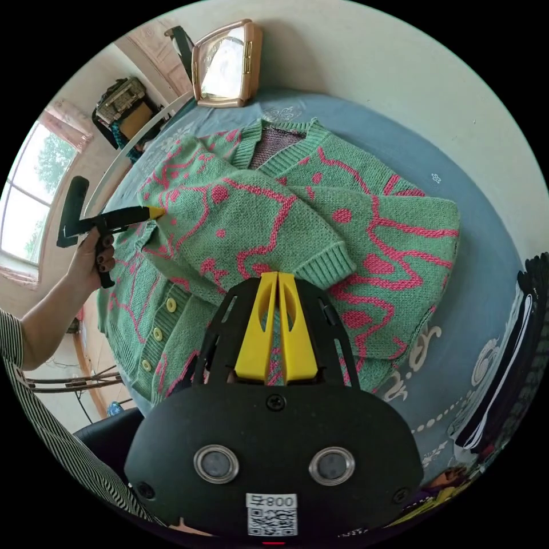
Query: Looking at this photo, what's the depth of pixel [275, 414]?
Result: 4.1 cm
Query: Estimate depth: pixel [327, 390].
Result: 4.8 cm
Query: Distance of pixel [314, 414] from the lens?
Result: 4.1 cm
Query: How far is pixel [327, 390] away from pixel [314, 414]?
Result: 1.0 cm
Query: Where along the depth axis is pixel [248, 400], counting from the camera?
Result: 4.5 cm
